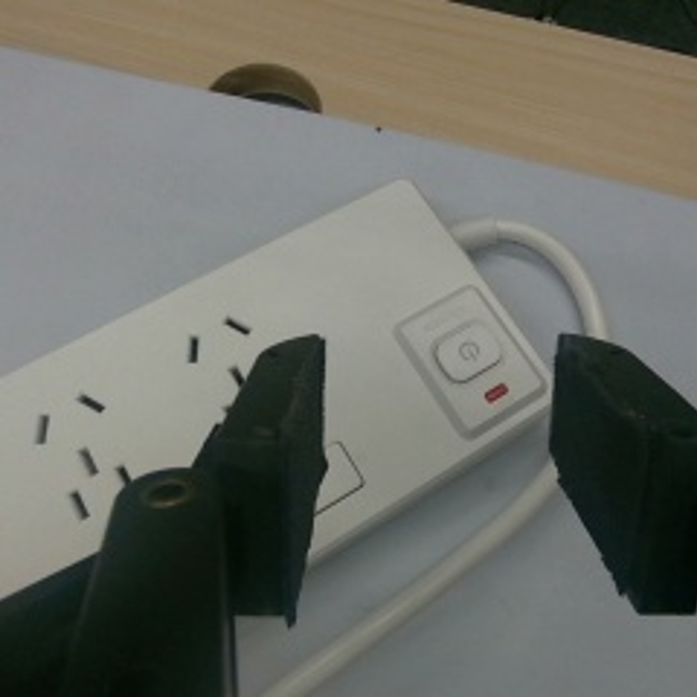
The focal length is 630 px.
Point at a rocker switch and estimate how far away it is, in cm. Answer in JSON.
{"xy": [466, 355], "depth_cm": 17.7}
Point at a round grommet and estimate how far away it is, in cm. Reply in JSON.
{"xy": [265, 82], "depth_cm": 27.4}
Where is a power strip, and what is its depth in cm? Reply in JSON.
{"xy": [129, 422], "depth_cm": 16.8}
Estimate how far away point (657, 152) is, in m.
0.27
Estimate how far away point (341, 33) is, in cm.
28.4
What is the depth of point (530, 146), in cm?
26.8
